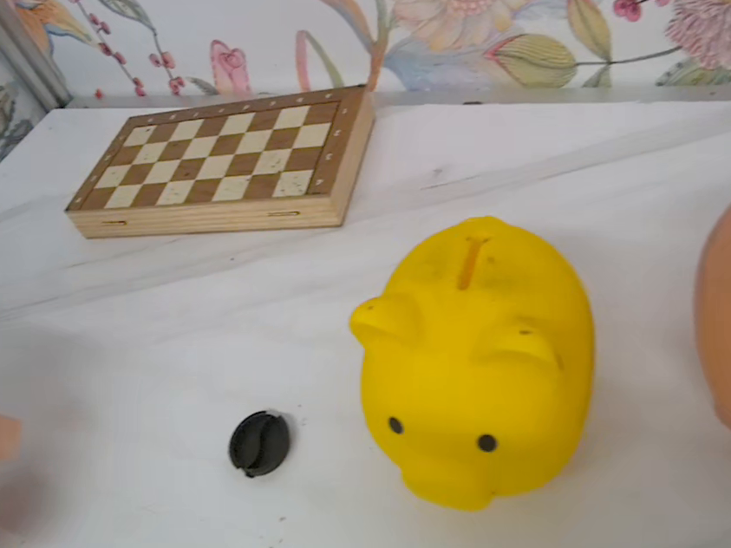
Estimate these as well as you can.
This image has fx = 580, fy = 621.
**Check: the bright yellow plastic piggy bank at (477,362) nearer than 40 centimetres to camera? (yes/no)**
Yes

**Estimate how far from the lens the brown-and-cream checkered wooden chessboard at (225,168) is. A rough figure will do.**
The distance between the lens and the brown-and-cream checkered wooden chessboard at (225,168) is 46 centimetres.

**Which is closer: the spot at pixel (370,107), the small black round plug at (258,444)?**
Weighing the spot at pixel (370,107) against the small black round plug at (258,444) for camera distance, the nearer is the small black round plug at (258,444).

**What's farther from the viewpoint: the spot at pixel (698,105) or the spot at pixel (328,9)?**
When the spot at pixel (698,105) and the spot at pixel (328,9) are compared by camera distance, the farther is the spot at pixel (328,9).

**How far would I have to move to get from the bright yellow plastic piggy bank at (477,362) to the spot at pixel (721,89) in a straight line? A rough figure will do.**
The distance separating the bright yellow plastic piggy bank at (477,362) and the spot at pixel (721,89) is roughly 35 centimetres.

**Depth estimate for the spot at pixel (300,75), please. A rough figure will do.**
The spot at pixel (300,75) lies at roughly 59 centimetres from the camera.

